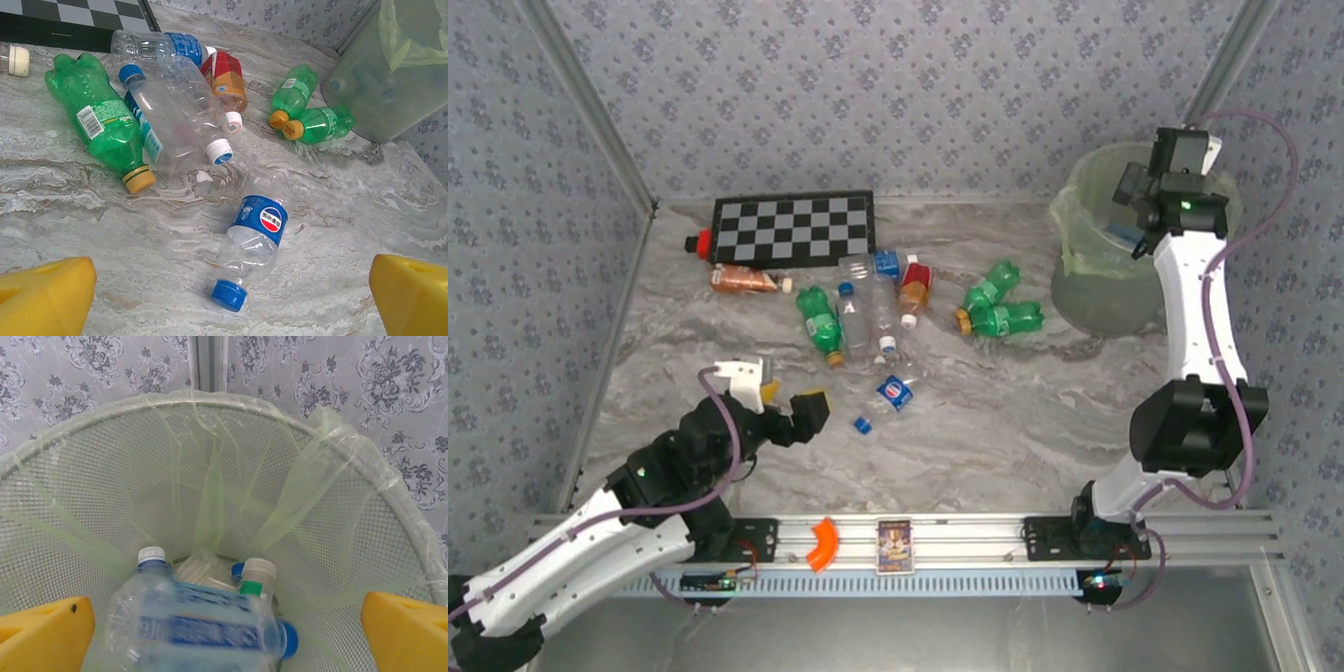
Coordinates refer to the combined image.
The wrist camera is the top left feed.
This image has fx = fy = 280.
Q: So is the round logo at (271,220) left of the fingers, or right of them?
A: Right.
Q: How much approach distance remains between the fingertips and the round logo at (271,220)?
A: About 6.5 in.
